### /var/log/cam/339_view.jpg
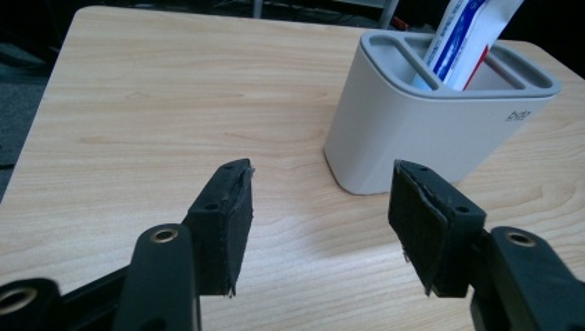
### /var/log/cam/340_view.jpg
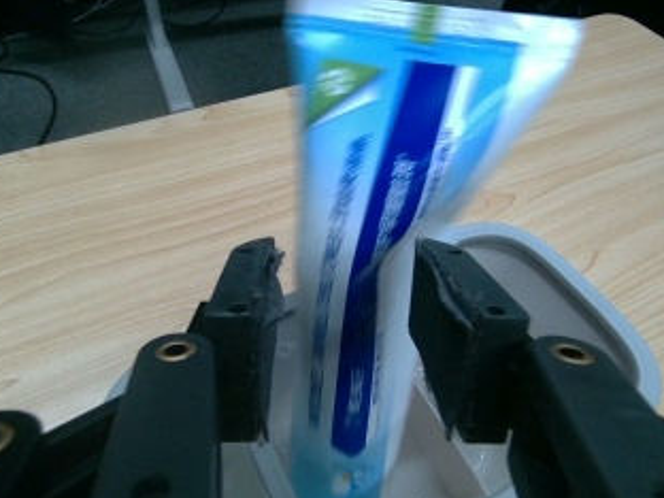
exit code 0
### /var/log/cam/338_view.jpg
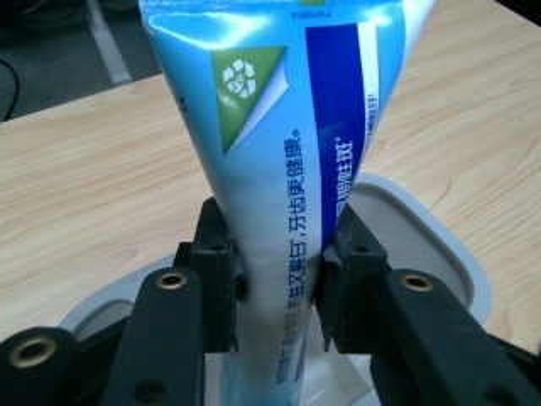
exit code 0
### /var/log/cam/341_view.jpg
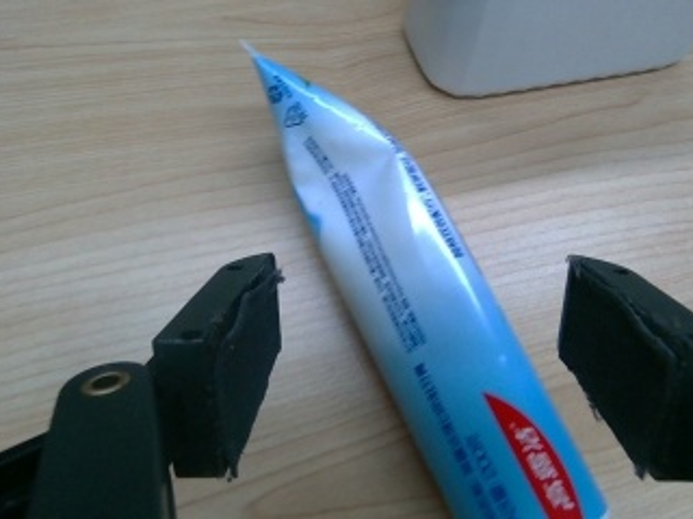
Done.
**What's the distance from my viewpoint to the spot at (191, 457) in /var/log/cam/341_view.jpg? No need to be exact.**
0.07 meters

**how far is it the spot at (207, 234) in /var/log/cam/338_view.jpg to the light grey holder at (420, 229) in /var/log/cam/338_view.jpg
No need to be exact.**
0.10 meters

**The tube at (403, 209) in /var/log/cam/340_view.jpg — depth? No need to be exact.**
0.10 meters

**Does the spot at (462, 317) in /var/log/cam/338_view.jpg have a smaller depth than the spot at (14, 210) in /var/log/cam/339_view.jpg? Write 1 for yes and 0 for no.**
1

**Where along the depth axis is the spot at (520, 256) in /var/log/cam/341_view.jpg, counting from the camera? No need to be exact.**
0.18 meters

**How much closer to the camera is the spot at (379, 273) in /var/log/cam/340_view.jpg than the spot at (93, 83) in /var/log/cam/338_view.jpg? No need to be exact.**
1.14 meters

